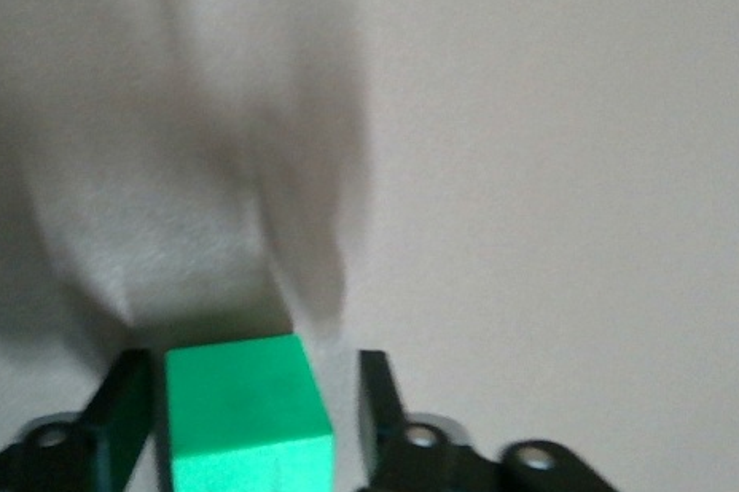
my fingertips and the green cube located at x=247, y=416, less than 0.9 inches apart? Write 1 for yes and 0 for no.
0
